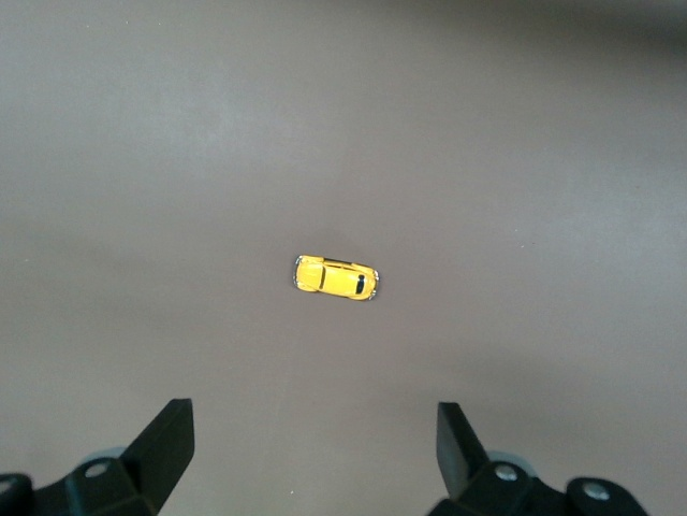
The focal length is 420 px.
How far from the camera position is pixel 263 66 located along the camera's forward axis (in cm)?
54.5

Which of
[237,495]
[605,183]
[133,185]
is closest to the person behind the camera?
[605,183]

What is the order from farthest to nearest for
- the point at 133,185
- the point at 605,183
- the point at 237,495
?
the point at 237,495
the point at 133,185
the point at 605,183

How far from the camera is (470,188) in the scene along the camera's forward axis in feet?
1.80

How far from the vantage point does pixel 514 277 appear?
1.830 ft

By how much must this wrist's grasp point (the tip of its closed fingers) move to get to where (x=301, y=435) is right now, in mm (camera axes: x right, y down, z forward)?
(-55, 196, 437)

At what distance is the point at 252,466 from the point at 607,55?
0.74 metres

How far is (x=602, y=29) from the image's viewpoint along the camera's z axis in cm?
51.7

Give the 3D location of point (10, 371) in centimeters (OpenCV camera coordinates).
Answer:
(-50.2, 16.7, 61.5)

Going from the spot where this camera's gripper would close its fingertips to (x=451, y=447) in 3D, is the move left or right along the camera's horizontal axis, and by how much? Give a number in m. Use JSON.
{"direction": "right", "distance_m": 0.043}

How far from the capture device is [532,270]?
0.56 metres

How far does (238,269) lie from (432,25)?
1.345ft

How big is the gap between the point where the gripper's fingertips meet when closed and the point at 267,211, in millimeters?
434

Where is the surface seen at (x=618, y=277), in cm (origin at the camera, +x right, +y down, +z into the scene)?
(36.4, 2.4, 54.9)

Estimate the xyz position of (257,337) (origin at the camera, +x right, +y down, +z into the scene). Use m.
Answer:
(-0.126, 0.109, 0.588)

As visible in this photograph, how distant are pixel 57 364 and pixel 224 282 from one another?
0.29m

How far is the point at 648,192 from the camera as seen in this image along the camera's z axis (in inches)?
21.10

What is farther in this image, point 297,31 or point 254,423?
point 254,423

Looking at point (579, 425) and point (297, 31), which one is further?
point (579, 425)

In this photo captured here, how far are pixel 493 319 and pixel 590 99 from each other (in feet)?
1.02

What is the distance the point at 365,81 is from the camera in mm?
541

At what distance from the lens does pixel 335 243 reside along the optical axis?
1.863ft

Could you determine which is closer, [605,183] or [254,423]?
[605,183]

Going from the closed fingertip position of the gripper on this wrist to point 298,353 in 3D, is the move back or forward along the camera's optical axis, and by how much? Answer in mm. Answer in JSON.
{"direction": "forward", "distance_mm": 424}

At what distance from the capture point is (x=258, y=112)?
0.55 meters

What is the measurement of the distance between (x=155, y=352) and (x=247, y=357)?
0.14m

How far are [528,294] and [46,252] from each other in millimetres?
679
